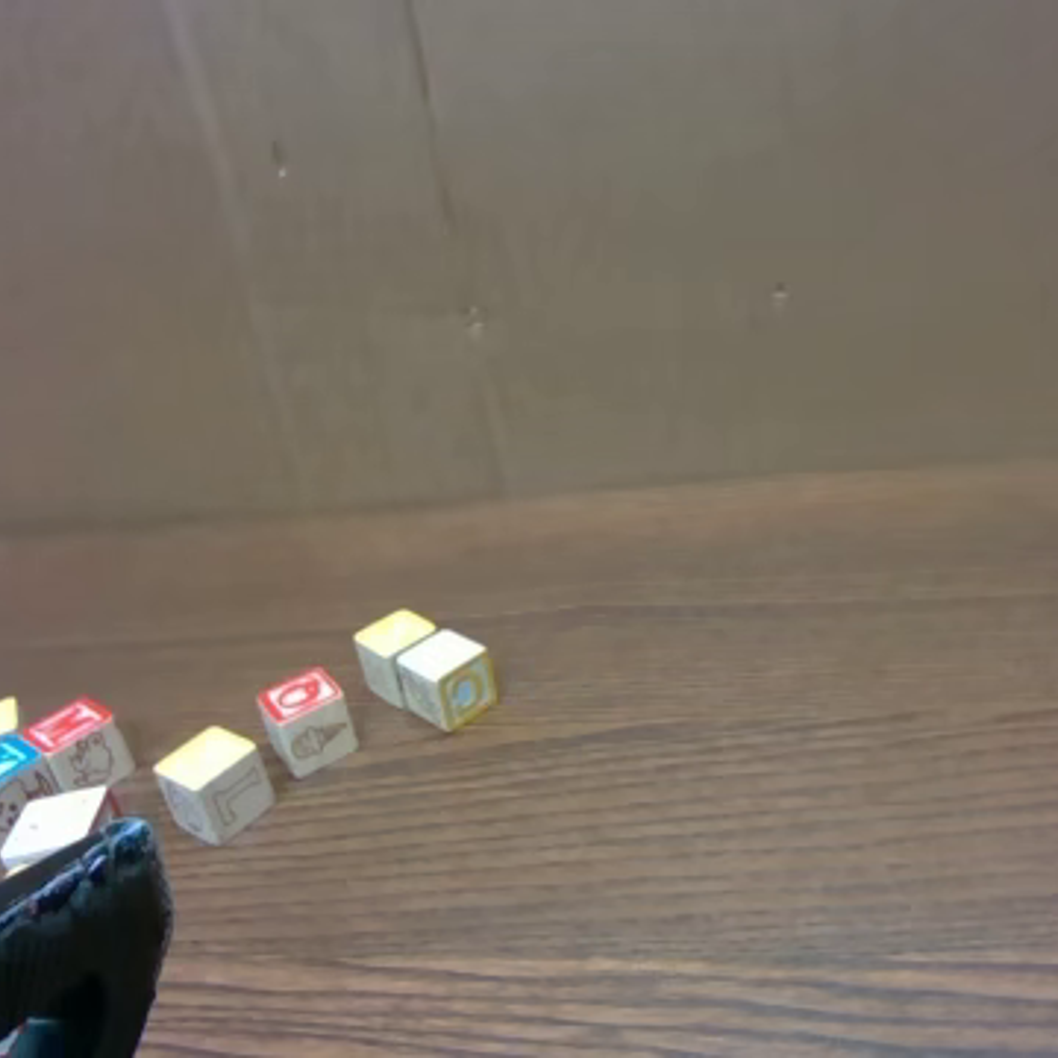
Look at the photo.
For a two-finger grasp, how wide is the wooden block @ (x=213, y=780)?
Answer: My estimate is 3.9 centimetres.
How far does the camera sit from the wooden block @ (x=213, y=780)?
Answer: About 36.7 centimetres.
